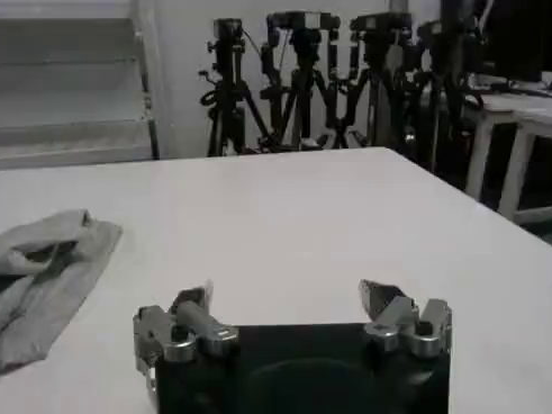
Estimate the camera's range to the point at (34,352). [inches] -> 10.6 inches.
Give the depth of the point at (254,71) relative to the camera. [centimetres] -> 157.7 centimetres.
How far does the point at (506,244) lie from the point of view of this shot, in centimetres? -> 40.2 centimetres.
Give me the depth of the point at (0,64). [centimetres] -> 122.9 centimetres.
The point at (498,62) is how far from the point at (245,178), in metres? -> 1.372 metres.
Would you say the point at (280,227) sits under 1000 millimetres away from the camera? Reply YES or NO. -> YES.
